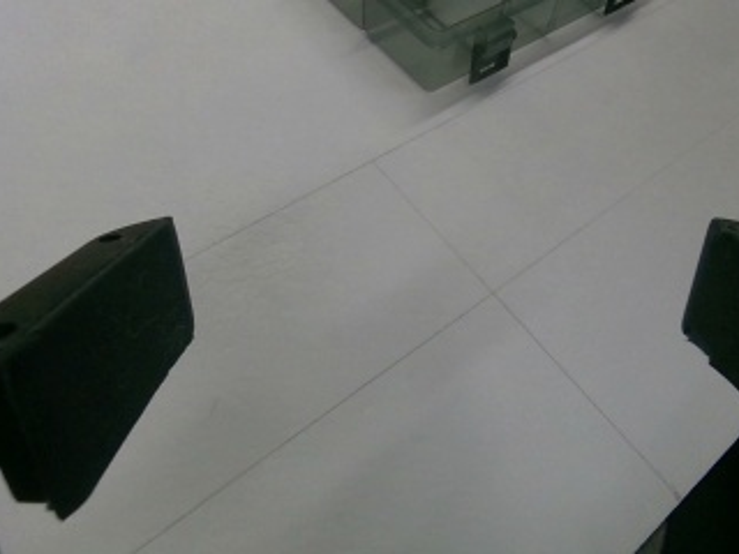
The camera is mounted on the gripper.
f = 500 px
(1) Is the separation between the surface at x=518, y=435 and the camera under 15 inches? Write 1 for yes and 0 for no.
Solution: 1
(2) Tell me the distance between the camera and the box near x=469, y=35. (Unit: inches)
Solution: 10.0 inches
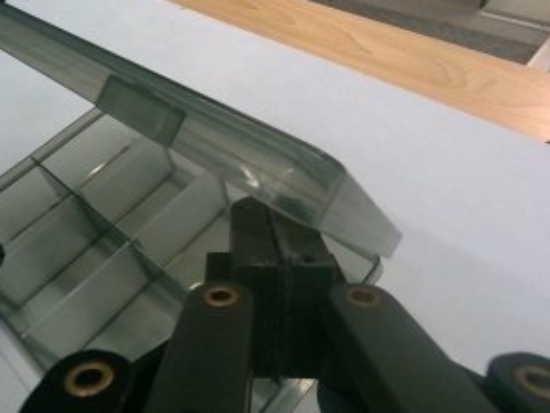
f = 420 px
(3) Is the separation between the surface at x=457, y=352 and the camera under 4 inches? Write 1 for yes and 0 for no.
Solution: 0
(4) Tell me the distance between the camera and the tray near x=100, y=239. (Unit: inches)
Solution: 9.5 inches
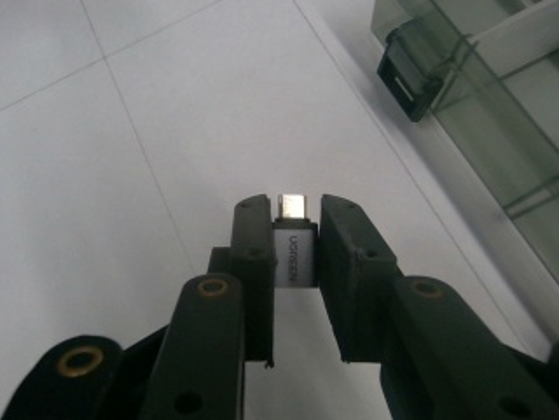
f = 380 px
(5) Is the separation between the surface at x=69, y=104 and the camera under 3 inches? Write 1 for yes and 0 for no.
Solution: 0
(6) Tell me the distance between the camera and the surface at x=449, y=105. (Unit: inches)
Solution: 5.3 inches
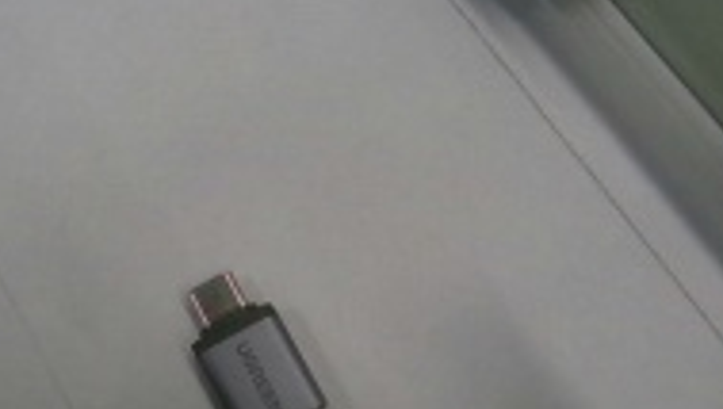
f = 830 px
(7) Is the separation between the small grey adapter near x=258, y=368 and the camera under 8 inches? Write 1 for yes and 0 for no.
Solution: 1
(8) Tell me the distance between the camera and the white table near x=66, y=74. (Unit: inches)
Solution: 5.8 inches
